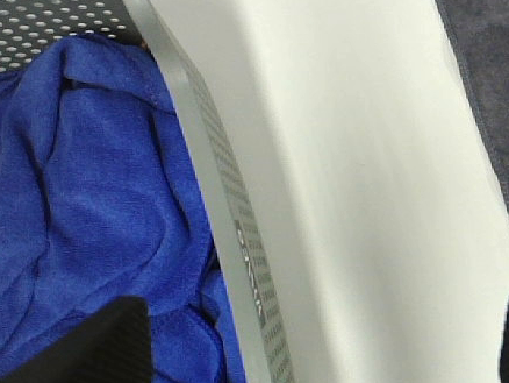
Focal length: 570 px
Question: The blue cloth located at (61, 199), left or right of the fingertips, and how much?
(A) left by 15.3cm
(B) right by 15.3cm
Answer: A

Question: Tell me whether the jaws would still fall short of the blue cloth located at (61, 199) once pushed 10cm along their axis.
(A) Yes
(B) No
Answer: A

